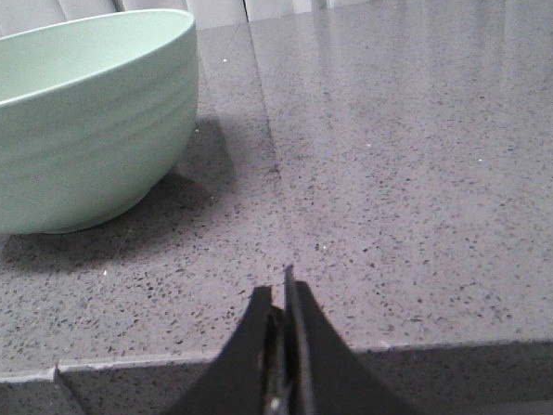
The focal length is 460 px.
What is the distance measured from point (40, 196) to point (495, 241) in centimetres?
21.7

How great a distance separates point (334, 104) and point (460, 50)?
154 mm

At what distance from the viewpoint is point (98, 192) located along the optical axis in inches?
9.38

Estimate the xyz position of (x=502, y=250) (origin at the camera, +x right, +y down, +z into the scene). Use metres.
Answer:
(0.103, 0.019, 0.210)

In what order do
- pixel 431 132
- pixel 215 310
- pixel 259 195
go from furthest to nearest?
pixel 431 132 → pixel 259 195 → pixel 215 310

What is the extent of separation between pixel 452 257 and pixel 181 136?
0.529ft

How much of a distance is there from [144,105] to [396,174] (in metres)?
0.151

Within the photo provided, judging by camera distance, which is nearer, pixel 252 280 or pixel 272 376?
pixel 272 376

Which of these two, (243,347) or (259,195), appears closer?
(243,347)

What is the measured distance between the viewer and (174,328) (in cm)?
20.5

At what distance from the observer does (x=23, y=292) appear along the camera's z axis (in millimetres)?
243

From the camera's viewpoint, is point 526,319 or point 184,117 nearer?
point 526,319

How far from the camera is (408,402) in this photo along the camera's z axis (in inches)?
7.43

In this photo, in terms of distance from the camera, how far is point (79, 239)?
0.904 ft

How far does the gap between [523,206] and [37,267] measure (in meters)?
0.262

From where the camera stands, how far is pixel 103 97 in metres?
0.206

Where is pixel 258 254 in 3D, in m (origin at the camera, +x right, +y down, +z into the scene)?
(-0.009, 0.024, 0.237)

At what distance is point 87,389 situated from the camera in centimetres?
19.9

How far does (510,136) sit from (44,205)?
27.5 cm

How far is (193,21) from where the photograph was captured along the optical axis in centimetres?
26.2

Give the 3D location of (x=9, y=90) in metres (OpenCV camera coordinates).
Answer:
(-0.200, -0.088, 0.342)

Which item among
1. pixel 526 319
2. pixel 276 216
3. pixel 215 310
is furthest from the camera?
pixel 276 216

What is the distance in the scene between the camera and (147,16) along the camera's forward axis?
0.331 meters
